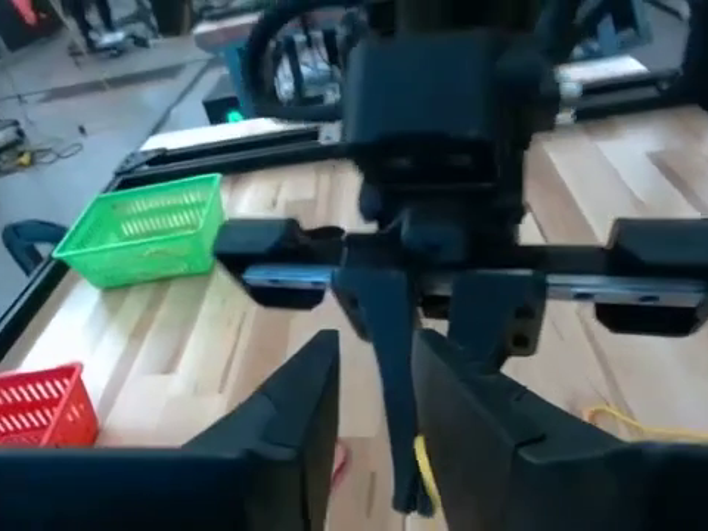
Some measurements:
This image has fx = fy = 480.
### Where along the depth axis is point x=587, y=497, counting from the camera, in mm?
roughly 44 millimeters

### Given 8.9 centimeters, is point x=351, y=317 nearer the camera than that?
no

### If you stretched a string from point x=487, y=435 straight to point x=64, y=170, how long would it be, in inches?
roughly 146.4 inches

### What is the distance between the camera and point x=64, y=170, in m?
roughly 3.144 meters

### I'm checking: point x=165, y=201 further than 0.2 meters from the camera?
yes

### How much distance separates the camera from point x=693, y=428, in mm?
roughly 277 millimeters

